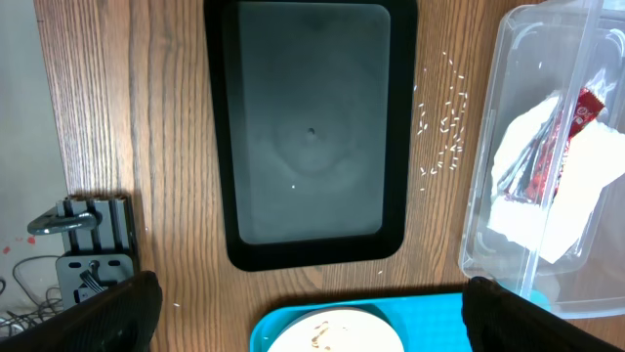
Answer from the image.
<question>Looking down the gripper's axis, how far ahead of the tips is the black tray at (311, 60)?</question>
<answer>0.264 meters</answer>
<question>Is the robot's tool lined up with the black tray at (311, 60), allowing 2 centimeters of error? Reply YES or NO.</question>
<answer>NO</answer>
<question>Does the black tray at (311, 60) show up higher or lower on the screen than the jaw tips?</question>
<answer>higher</answer>
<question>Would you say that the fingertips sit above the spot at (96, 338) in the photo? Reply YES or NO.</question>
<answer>YES</answer>
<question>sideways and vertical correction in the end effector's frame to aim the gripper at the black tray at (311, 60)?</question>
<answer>left by 0.003 meters, then up by 0.037 meters</answer>
